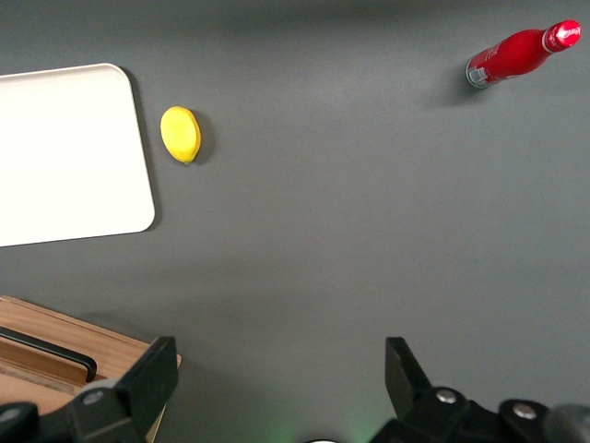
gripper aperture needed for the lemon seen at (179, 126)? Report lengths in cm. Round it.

6 centimeters

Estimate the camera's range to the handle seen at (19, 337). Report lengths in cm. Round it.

51 centimeters

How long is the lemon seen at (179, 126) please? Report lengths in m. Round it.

0.08 meters

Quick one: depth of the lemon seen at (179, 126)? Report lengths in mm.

535 millimeters

